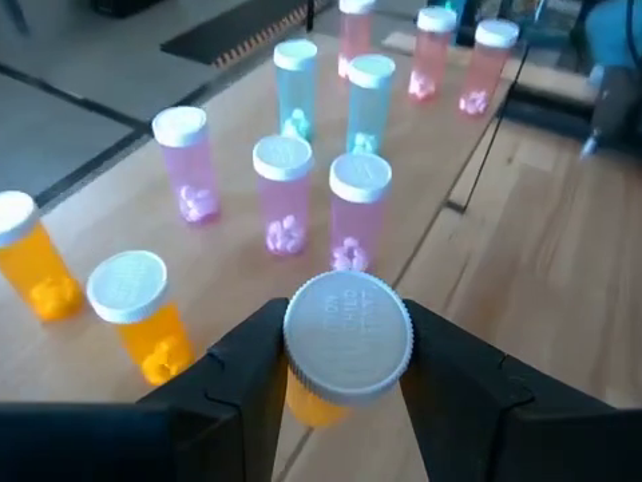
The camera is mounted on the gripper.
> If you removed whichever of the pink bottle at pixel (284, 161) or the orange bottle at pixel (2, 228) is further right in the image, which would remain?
the orange bottle
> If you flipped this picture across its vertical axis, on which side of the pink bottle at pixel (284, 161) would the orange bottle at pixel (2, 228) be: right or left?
right
